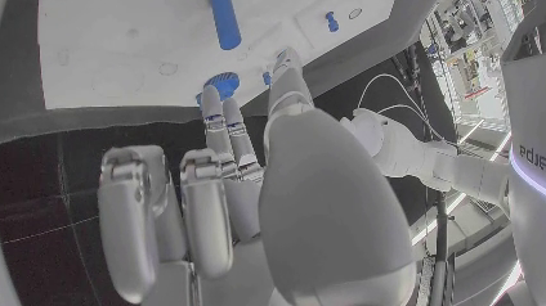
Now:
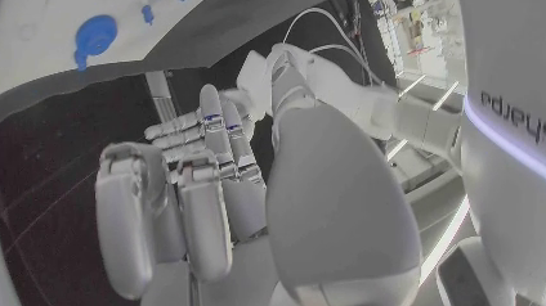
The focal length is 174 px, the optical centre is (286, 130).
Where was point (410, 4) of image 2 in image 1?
[463, 44]
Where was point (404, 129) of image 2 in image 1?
[463, 181]
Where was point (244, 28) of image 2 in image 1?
[319, 86]
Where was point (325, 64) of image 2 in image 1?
[395, 124]
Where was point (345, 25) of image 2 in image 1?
[405, 80]
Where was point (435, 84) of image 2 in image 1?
[494, 127]
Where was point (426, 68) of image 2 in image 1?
[484, 111]
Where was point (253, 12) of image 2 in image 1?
[330, 74]
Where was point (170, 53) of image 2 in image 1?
[261, 104]
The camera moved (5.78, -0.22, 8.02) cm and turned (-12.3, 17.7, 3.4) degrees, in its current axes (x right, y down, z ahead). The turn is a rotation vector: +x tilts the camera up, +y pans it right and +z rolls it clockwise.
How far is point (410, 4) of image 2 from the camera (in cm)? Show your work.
Same point in image 1: (463, 44)
Lens distortion: too large to triangulate
Depth ≈ 276.9 cm
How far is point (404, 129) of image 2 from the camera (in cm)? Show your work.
Same point in image 1: (463, 181)
Lens distortion: too large to triangulate
Depth ≈ 38.7 cm
